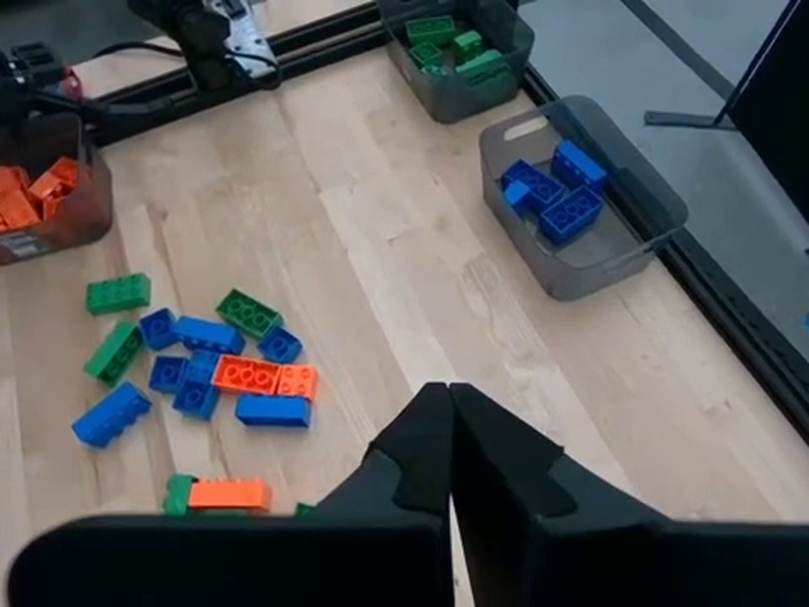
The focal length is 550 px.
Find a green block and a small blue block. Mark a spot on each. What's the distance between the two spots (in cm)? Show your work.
Green block: pixel (118, 294), depth ≈ 58.9 cm
Small blue block: pixel (171, 365), depth ≈ 55.0 cm
Offset in the image plane ≈ 10.3 cm
Depth offset = 58.9 - 55.0 = 3.9 cm
Total distance = √(offset in the image plane² + depth offset²) = √(10.3² + 3.9²) = 11.0 cm
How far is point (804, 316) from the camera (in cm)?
140.3
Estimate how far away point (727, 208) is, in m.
1.572
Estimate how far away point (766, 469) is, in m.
0.475
